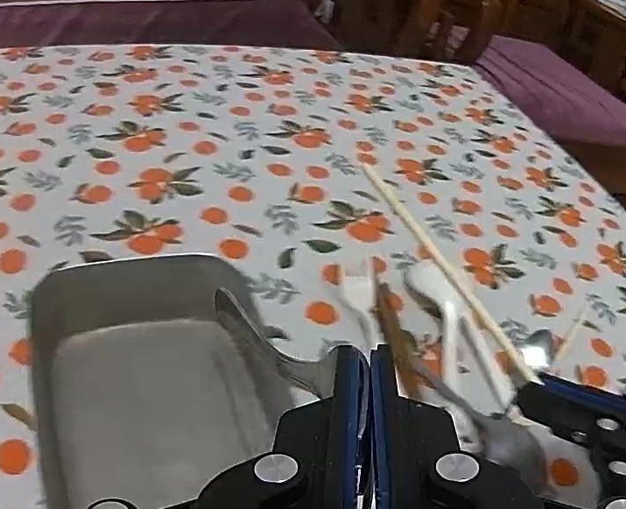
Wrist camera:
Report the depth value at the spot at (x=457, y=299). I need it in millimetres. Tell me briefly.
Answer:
Roughly 395 mm.
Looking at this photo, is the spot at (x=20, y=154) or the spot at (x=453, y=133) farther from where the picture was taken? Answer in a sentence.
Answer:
The spot at (x=453, y=133) is further.
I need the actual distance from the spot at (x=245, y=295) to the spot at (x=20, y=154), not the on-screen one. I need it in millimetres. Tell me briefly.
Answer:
Somewhere around 281 mm.
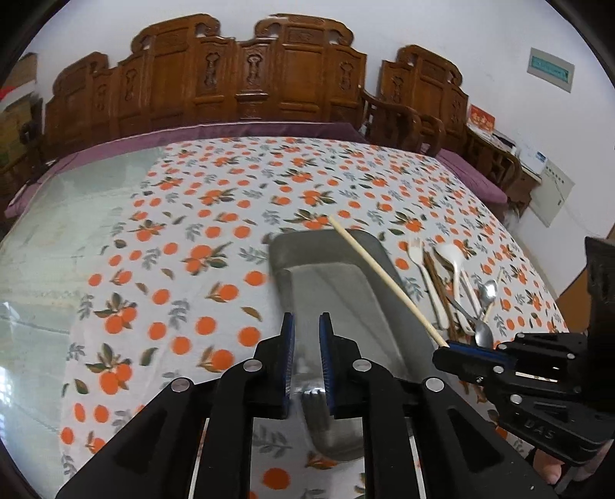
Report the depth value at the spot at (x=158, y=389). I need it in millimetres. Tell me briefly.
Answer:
Roughly 155 mm.
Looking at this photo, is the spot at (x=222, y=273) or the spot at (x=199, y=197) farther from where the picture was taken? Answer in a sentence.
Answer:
The spot at (x=199, y=197) is further.
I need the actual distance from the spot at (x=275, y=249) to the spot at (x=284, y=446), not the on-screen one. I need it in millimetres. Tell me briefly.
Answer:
Somewhere around 192 mm.
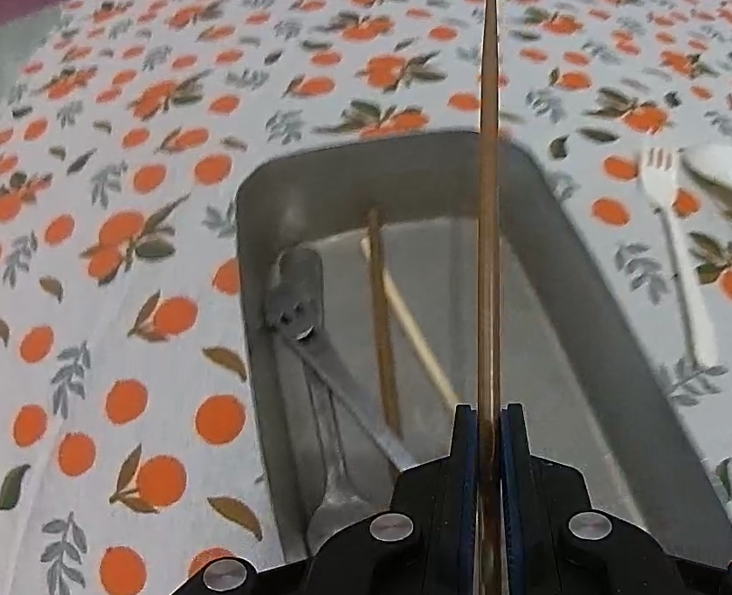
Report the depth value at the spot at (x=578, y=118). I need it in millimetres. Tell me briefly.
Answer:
Roughly 315 mm.
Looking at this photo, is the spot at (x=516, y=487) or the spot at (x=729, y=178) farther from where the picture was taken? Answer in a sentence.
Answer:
The spot at (x=729, y=178) is further.
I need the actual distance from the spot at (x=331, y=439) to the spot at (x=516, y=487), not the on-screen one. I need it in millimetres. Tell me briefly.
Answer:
Somewhere around 118 mm.
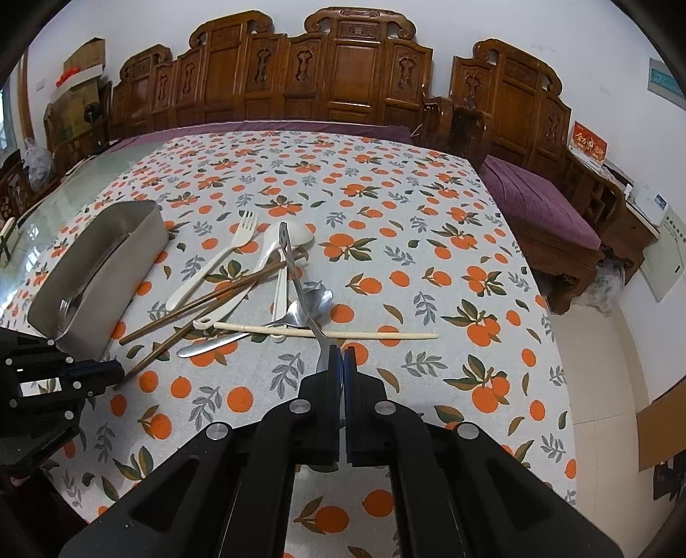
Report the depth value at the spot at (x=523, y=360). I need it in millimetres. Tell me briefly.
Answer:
Roughly 211 mm.
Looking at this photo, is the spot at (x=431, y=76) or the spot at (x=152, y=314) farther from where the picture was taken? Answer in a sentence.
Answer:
The spot at (x=431, y=76) is further.
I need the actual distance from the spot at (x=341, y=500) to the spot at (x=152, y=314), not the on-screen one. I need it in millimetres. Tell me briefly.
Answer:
Somewhere around 235 mm.
